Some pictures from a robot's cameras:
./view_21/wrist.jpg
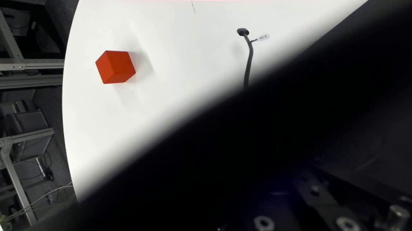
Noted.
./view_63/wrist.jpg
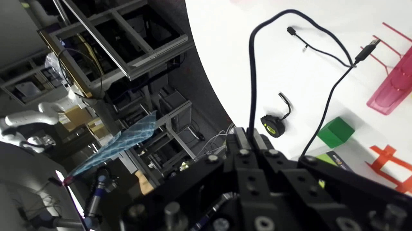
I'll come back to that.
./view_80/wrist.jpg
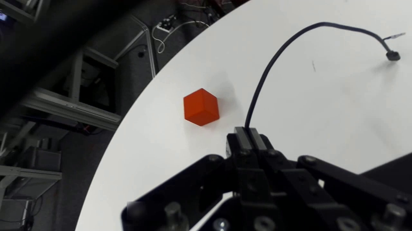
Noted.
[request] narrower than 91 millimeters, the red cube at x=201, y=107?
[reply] Yes.
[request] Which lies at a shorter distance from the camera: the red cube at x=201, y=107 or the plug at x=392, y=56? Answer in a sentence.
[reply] In the depth comparison of the red cube at x=201, y=107 and the plug at x=392, y=56, the closer one is the plug.
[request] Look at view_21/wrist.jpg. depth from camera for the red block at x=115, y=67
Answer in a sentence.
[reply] Measured from the camera, the red block at x=115, y=67 is 467 millimeters away.
